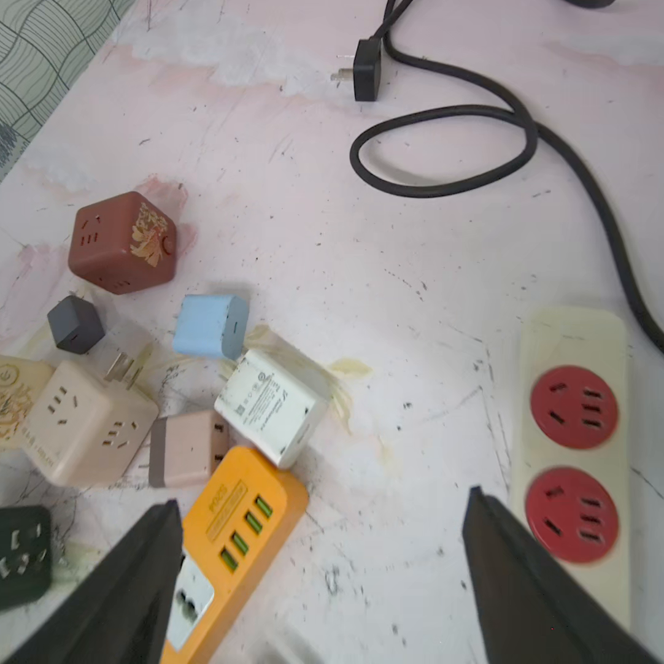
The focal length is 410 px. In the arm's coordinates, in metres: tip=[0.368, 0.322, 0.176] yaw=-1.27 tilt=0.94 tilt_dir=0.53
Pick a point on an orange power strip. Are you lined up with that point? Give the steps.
Orange power strip: pixel (239, 534)
Spot straight below the gripper: (403, 510)
Offset right in the picture ≈ -0.089 m
Offset up in the picture ≈ -0.012 m
Picture right, in the arm's axes = (cos(yaw), sin(yaw)) = (cos(-1.27), sin(-1.27)) = (0.296, -0.955)
Picture up, in the arm's axes = (-sin(yaw), cos(yaw)) = (0.955, 0.296)
Move = offset right × picture right + offset up × picture up = -0.089 × (0.296, -0.955) + (-0.012) × (0.955, 0.296) = (-0.038, 0.081) m
Goal = tip + move = (0.368, 0.322) + (-0.038, 0.081) = (0.330, 0.403) m
Distance to move = √((-0.038)² + 0.081²) = 0.089 m
Lined up (within 0.02 m)? 0.089 ≥ 0.02, so no
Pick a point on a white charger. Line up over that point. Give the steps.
White charger: pixel (271, 406)
Spot straight below the gripper: (403, 510)
Offset right in the picture ≈ -0.073 m
Offset up in the picture ≈ 0.052 m
Picture right, in the arm's axes = (cos(yaw), sin(yaw)) = (cos(-1.27), sin(-1.27)) = (0.296, -0.955)
Picture up, in the arm's axes = (-sin(yaw), cos(yaw)) = (0.955, 0.296)
Move = offset right × picture right + offset up × picture up = -0.073 × (0.296, -0.955) + 0.052 × (0.955, 0.296) = (0.028, 0.085) m
Goal = tip + move = (0.368, 0.322) + (0.028, 0.085) = (0.396, 0.407) m
Distance to move = √(0.028² + 0.085²) = 0.089 m
Lined up before the move (within 0.02 m)? 0.089 ≥ 0.02, so no
